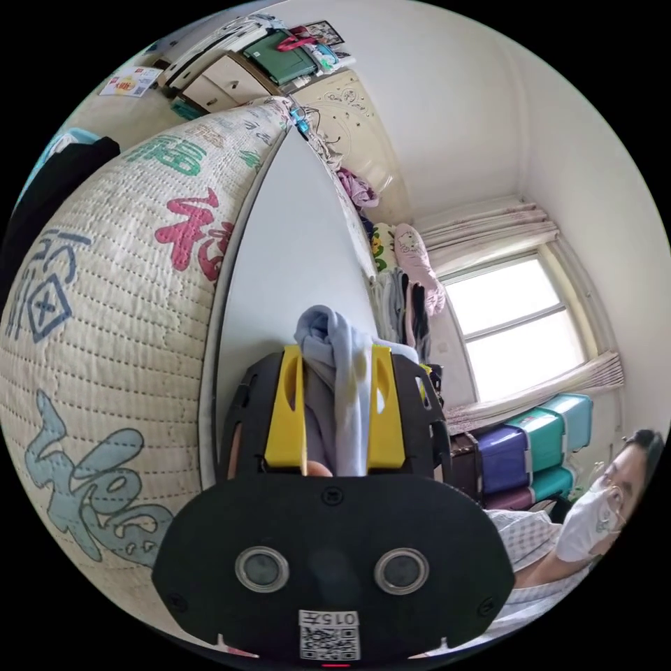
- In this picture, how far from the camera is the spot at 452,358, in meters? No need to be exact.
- Looks like 1.8 metres.
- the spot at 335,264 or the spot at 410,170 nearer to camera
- The spot at 335,264 is in front.
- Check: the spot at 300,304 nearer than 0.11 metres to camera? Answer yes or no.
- No.
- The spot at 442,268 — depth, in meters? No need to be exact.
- The camera is 2.0 metres from the spot at 442,268.
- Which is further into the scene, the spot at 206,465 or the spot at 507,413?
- That would be the spot at 507,413.
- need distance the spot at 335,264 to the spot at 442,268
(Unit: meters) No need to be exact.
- Approximately 2.1 metres.
